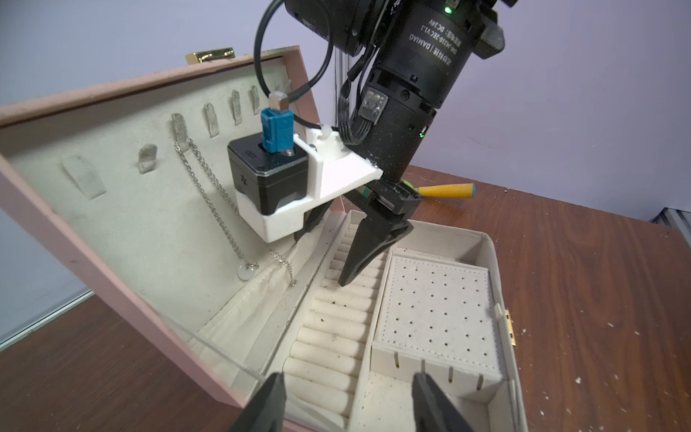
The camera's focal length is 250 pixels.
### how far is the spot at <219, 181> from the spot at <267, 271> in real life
About 8.2 centimetres

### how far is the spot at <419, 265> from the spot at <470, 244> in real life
About 8.3 centimetres

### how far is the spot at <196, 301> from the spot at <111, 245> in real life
About 6.3 centimetres

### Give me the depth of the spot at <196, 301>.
About 17.2 centimetres

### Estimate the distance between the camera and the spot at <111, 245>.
About 12.8 centimetres

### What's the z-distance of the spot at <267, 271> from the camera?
About 21.9 centimetres

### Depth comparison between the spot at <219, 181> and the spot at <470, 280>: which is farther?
The spot at <470, 280>

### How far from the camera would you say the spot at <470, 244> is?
About 30.2 centimetres

